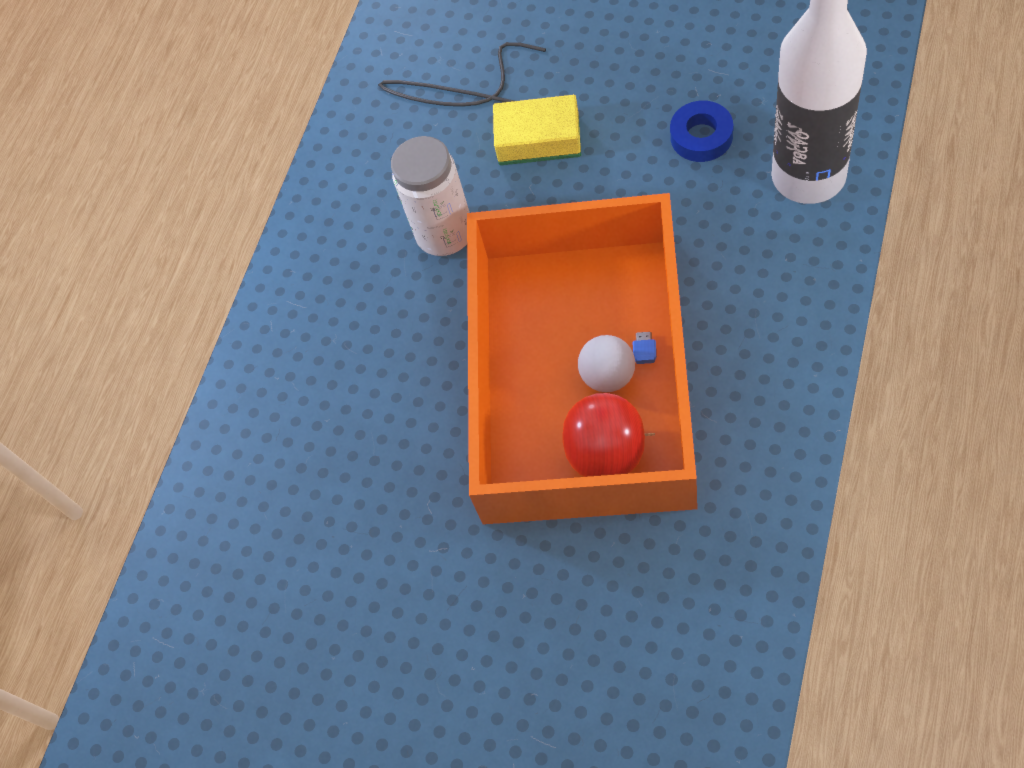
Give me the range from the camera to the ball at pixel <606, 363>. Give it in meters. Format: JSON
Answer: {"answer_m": 1.18}
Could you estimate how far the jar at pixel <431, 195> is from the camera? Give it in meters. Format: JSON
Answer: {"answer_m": 1.22}
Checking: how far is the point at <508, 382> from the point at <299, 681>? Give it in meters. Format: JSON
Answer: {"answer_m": 0.34}
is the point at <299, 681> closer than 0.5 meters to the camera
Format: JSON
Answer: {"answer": false}
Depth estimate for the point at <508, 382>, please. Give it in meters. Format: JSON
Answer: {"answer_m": 1.24}
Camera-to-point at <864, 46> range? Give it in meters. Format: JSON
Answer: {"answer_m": 1.13}
